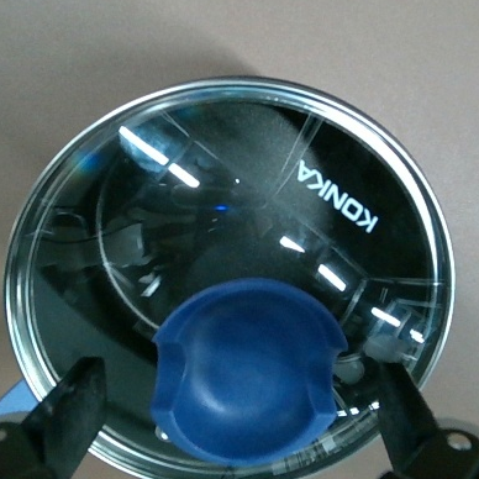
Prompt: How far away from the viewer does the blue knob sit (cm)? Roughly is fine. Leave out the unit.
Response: 14

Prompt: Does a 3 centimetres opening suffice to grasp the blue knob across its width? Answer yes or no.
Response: no

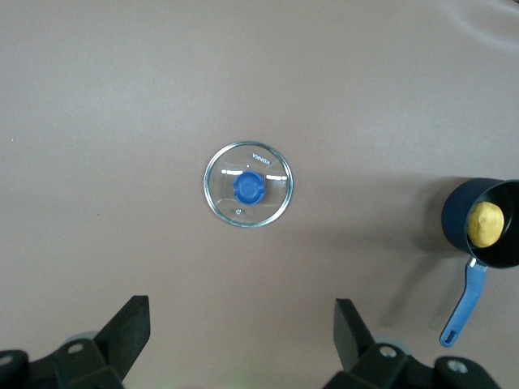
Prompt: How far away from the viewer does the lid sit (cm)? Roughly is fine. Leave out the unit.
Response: 57

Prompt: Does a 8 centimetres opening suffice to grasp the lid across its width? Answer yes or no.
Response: no

